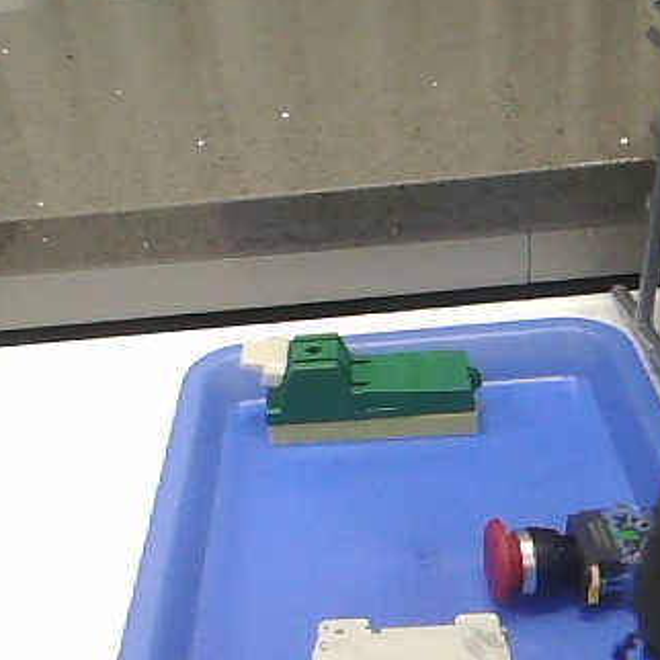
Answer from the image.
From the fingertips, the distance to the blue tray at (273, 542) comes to 38.9 cm.
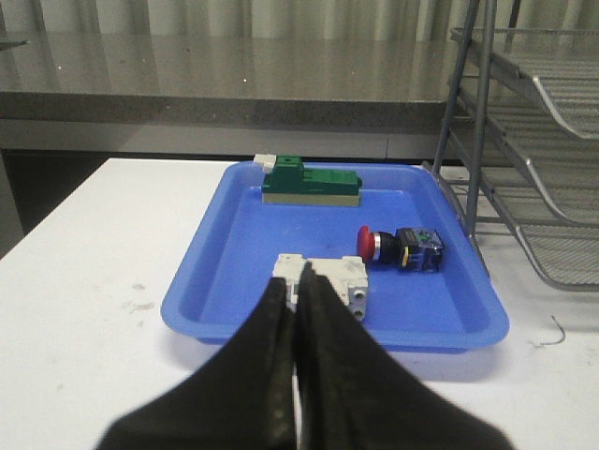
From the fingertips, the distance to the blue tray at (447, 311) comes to 30.2 cm.
